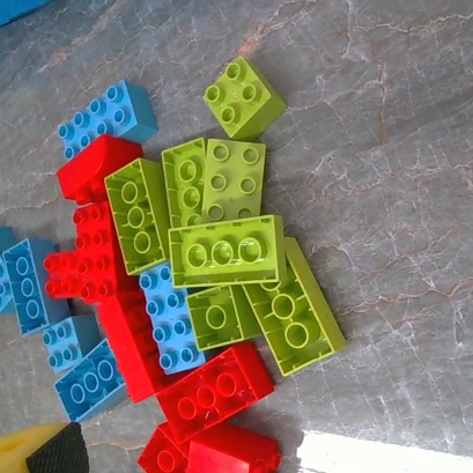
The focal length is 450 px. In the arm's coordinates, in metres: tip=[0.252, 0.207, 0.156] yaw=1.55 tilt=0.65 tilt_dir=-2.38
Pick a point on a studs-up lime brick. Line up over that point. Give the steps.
Studs-up lime brick: pixel (242, 98)
Going straight down, the gripper lands at: (428, 342)
Gap right in the image ≈ -0.090 m
Gap up in the image ≈ 0.124 m
Image right, in the arm's axes = (cos(yaw), sin(yaw)) = (cos(1.55), sin(1.55)) = (0.021, 1.000)
Image up, in the arm's axes = (-sin(yaw), cos(yaw)) = (-1.000, 0.021)
Move = gap right * image right + gap up * image up = -0.090 * (0.021, 1.000) + 0.124 * (-1.000, 0.021) = (-0.126, -0.087) m
Target = tip + move = (0.252, 0.207) + (-0.126, -0.087) = (0.126, 0.120) m
Length of the move = sqrt((-0.126)^2 + (-0.087)^2) = 0.153 m
Lined up before moving (within 0.02 m)? 0.153 >= 0.02, so no
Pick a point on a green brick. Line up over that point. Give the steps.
Green brick: pixel (293, 312)
Going straight down, the gripper lands at: (428, 342)
Gap right in the image ≈ -0.062 m
Gap up in the image ≈ 0.014 m
Image right, in the arm's axes = (cos(yaw), sin(yaw)) = (cos(1.55), sin(1.55)) = (0.021, 1.000)
Image up, in the arm's axes = (-sin(yaw), cos(yaw)) = (-1.000, 0.021)
Move = gap right * image right + gap up * image up = -0.062 * (0.021, 1.000) + 0.014 * (-1.000, 0.021) = (-0.015, -0.062) m
Target = tip + move = (0.252, 0.207) + (-0.015, -0.062) = (0.237, 0.145) m
Length of the move = sqrt((-0.015)^2 + (-0.062)^2) = 0.064 m
Lined up before moving (within 0.02 m)? 0.064 >= 0.02, so no
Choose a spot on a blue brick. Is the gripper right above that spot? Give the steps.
Blue brick: pixel (38, 311)
Going straight down, the gripper lands at: (428, 342)
Gap right in the image ≈ -0.259 m
Gap up in the image ≈ 0.006 m
Image right, in the arm's axes = (cos(yaw), sin(yaw)) = (cos(1.55), sin(1.55)) = (0.021, 1.000)
Image up, in the arm's axes = (-sin(yaw), cos(yaw)) = (-1.000, 0.021)
Move = gap right * image right + gap up * image up = -0.259 * (0.021, 1.000) + 0.006 * (-1.000, 0.021) = (-0.011, -0.259) m
Target = tip + move = (0.252, 0.207) + (-0.011, -0.259) = (0.241, -0.052) m
Length of the move = sqrt((-0.011)^2 + (-0.259)^2) = 0.259 m
Lined up (within 0.02 m)? 0.259 >= 0.02, so no
